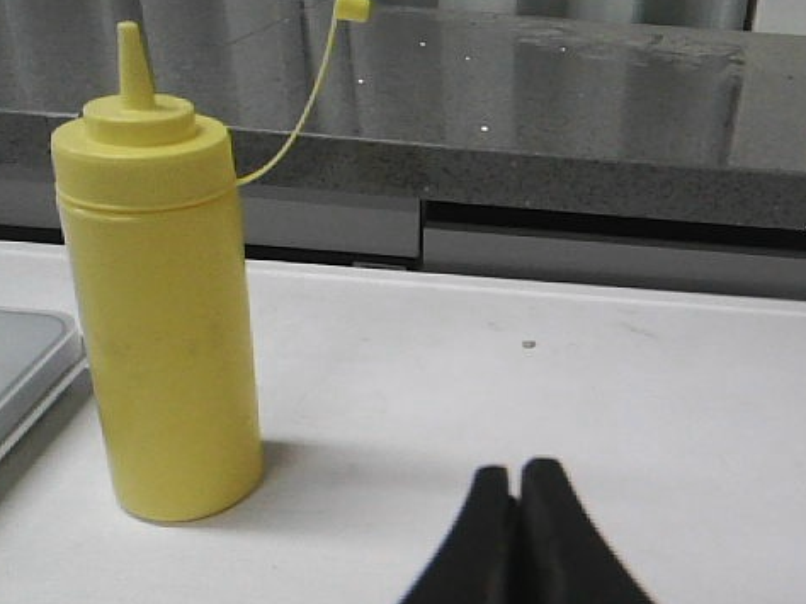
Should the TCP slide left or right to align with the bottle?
Left.
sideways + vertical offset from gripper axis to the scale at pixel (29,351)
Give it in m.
Left by 0.241 metres and down by 0.097 metres.
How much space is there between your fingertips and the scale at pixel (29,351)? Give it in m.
Approx. 0.378 metres.
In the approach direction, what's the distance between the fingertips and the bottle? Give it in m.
Approx. 0.188 metres.
